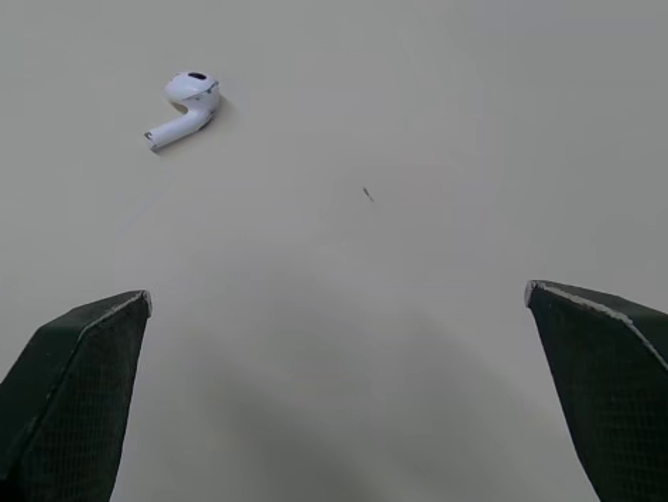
Give the depth of the spot at (64, 439) relative to the camera. [centimeters]
The spot at (64, 439) sits about 6.4 cm away.

Would the spot at (27, 359) be farther from the viewpoint than the spot at (218, 112)?
Nope.

Please tell me the depth of the earbud at (199, 109) as seen from the camera. [centimeters]
Close to 18.8 cm.

Is the spot at (379, 204) at a shallower depth than the spot at (586, 441)?
Nope.

Guess how far the spot at (68, 497) is from the lens. [centimeters]
Around 6.4 cm.

